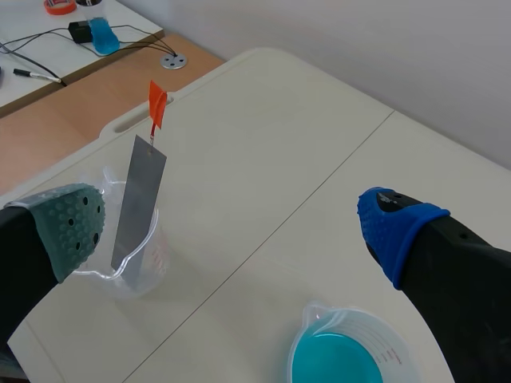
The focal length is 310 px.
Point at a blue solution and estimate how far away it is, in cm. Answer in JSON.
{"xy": [327, 357], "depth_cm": 27.3}
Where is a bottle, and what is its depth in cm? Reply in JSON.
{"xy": [105, 41], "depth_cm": 86.5}
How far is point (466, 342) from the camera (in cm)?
6.9
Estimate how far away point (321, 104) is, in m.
0.482
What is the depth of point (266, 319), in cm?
30.9
